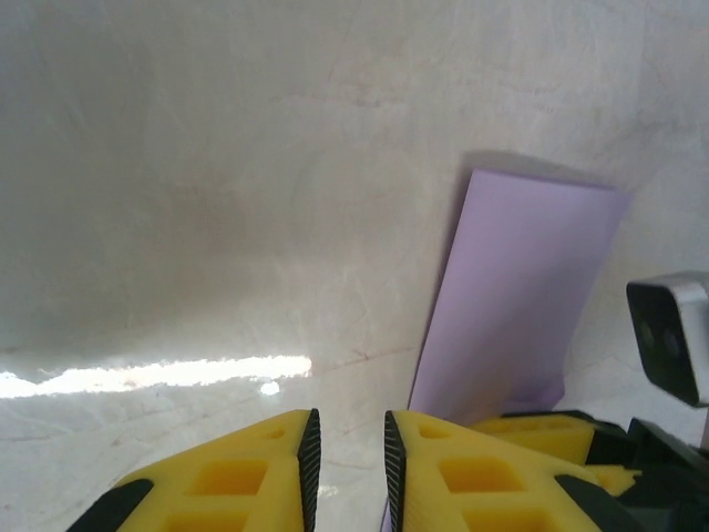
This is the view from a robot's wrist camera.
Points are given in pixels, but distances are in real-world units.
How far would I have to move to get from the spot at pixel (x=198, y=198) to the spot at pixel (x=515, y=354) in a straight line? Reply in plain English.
The Euclidean distance from the spot at pixel (x=198, y=198) to the spot at pixel (x=515, y=354) measures 15.1 centimeters.
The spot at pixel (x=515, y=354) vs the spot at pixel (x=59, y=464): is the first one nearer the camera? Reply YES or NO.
NO
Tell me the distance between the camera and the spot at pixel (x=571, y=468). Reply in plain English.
The spot at pixel (x=571, y=468) sits 6.5 centimeters from the camera.
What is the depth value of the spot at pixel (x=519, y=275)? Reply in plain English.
In camera coordinates, the spot at pixel (x=519, y=275) has a depth of 17.4 centimeters.
